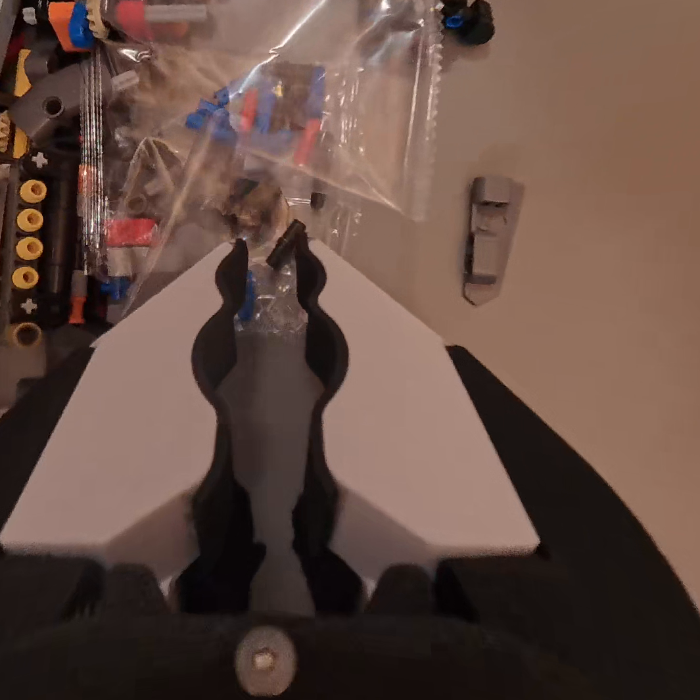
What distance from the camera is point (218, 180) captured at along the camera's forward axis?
0.153 meters

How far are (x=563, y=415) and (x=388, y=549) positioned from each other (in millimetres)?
113

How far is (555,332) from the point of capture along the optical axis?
6.67 inches

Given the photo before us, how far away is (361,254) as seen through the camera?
0.548 ft

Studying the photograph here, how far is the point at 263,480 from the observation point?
0.165 meters

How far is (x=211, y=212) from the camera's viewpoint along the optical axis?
6.07 inches

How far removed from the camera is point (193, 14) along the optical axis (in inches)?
5.64

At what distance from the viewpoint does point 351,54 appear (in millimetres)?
154

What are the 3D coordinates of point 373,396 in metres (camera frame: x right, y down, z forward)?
(0.003, 0.007, 0.087)

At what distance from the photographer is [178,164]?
150 millimetres

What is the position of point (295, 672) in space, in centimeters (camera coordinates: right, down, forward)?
(-0.6, 3.0, 5.3)

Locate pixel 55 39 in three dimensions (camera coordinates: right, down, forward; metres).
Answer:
(-0.096, -0.102, 0.150)

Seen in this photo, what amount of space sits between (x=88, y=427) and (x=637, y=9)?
200 mm

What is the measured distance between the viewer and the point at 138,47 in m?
0.146
